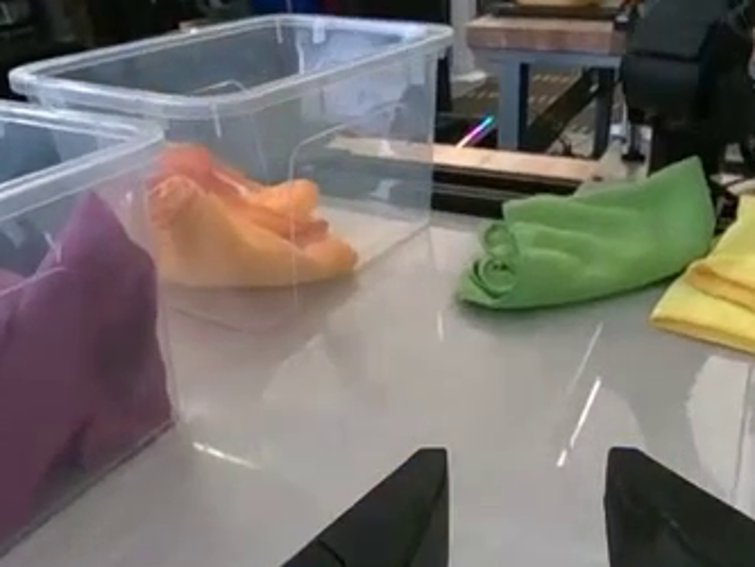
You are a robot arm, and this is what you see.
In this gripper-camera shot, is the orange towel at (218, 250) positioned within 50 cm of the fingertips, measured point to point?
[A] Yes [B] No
[A]
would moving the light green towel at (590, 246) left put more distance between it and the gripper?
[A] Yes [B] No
[B]
